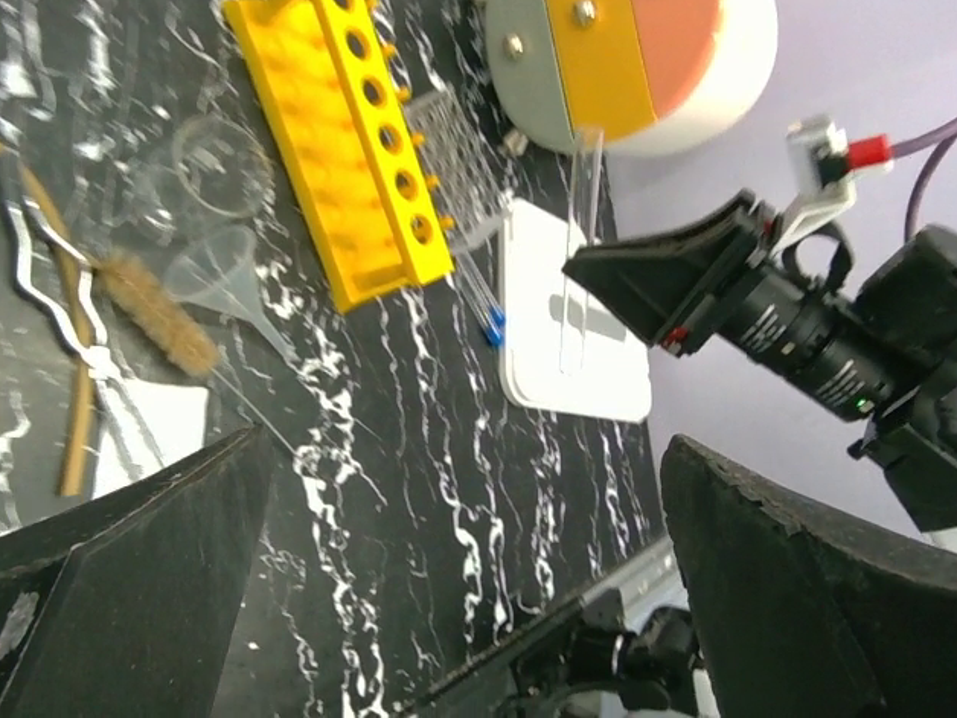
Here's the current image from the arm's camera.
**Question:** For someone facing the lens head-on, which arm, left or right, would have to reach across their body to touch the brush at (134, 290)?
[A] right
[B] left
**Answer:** B

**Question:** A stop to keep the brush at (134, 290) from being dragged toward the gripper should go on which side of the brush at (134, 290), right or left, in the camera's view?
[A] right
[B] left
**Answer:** A

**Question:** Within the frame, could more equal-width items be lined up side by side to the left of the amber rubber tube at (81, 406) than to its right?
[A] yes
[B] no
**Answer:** B

